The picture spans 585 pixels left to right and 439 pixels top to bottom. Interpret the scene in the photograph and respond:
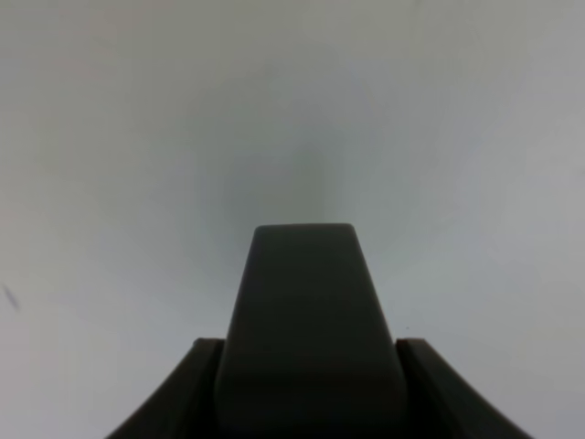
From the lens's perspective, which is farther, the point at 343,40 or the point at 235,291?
the point at 235,291

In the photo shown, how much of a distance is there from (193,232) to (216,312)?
38mm

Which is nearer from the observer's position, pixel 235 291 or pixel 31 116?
pixel 31 116

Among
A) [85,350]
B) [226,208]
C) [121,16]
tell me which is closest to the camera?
[121,16]

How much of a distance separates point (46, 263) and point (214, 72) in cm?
10.2

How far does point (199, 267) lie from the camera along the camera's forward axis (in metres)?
0.228

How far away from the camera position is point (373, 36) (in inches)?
7.76

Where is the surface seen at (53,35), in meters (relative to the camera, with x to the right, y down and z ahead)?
(-0.081, -0.062, 0.190)

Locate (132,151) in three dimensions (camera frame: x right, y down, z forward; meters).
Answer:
(-0.059, -0.025, 0.207)

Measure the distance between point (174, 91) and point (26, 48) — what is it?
50 mm

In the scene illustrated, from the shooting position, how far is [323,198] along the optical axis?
22.0 centimetres

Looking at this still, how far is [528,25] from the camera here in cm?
20.0

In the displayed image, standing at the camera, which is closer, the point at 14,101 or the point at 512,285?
the point at 14,101

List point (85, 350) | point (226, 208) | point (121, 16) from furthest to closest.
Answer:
point (85, 350) → point (226, 208) → point (121, 16)

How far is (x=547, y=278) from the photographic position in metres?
0.242

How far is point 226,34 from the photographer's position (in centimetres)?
19.3

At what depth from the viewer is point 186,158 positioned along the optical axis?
21.0 cm

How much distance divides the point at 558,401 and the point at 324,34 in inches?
8.11

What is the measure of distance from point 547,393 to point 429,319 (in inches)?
2.97

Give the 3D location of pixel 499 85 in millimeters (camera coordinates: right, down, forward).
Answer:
(77, -49, 207)

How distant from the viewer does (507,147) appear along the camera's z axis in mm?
217

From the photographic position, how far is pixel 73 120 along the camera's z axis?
0.660 feet

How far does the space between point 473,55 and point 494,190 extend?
0.055m
